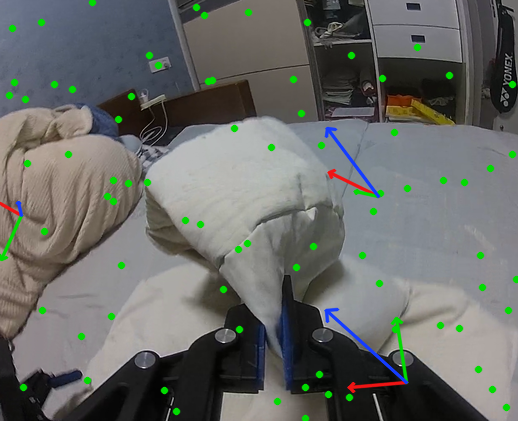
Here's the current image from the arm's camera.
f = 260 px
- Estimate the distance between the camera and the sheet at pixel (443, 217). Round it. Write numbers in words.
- Forty-one centimetres.
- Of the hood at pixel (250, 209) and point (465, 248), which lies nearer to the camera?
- The hood at pixel (250, 209).
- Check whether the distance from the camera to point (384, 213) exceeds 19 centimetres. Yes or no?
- Yes.
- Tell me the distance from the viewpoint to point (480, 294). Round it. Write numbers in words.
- Twenty-six centimetres.
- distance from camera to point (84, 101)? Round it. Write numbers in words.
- One hundred sixteen centimetres.
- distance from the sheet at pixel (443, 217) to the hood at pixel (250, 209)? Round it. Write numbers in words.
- Forty-seven centimetres.
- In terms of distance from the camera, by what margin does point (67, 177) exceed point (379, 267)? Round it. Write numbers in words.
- Twenty-two centimetres.
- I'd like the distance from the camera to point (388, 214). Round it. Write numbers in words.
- Forty-six centimetres.
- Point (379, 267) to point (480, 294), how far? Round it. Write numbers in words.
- Eighteen centimetres.
